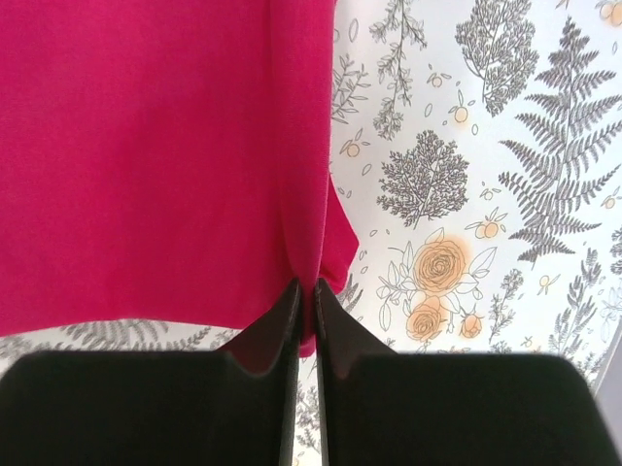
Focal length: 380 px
Question: What depth does the camera see the cloth near (167, 194) at in cm? Tell me briefly.
Answer: Roughly 17.7 centimetres.

Question: How far laterally do the gripper fingers have to travel to be aligned with the cloth near (167, 194) in cm? Answer in a sentence.
Answer: That's 6.6 centimetres to the left.

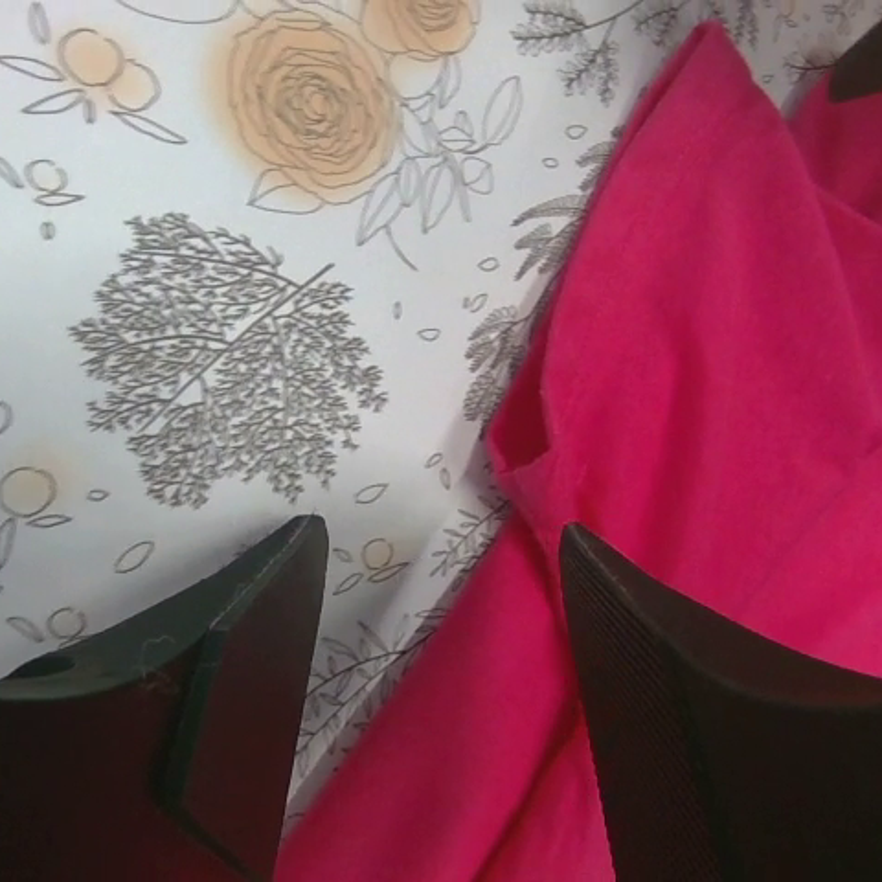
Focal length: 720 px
Question: What depth does the camera see the cloth near (745, 386) at in cm? Tell me briefly.
Answer: Roughly 21.4 centimetres.

Question: How far laterally do the gripper fingers have to travel to be aligned with the cloth near (745, 386) in cm? Answer in a sentence.
Answer: That's 9.1 centimetres to the right.

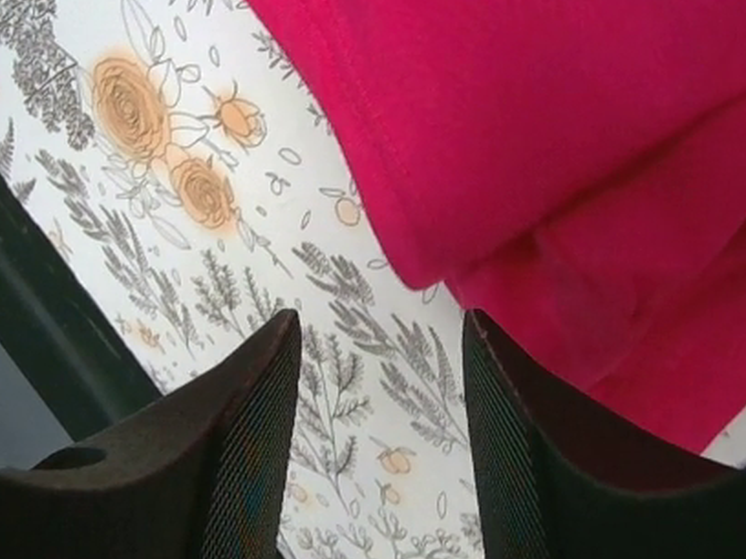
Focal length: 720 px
Question: What depth does the camera see the cloth near (688, 168) at in cm? Tell me briefly.
Answer: Roughly 13.2 centimetres.

Question: How far laterally do the gripper fingers have to travel to be aligned with the cloth near (688, 168) in cm? Answer in a sentence.
Answer: That's 5.7 centimetres to the right.

